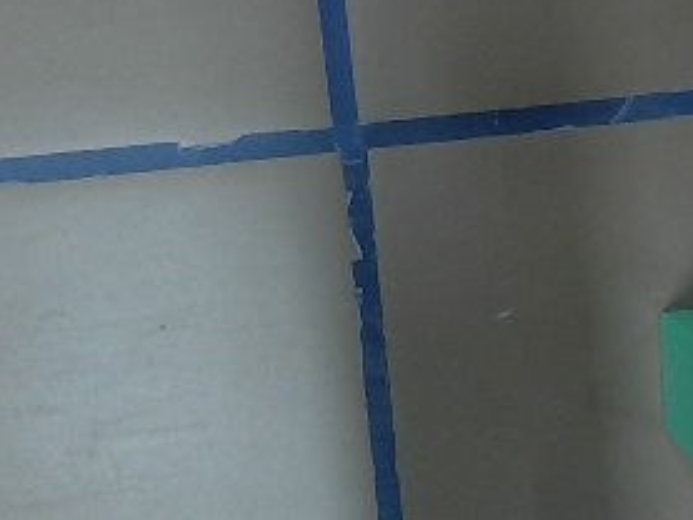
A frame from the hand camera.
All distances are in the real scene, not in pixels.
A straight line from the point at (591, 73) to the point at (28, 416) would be twenty-five centimetres long.
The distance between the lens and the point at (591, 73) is forty-three centimetres.
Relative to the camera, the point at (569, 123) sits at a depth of forty-three centimetres.
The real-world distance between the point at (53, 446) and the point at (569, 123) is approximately twenty-three centimetres.
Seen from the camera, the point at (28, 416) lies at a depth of forty-five centimetres.
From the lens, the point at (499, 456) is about forty-six centimetres away.
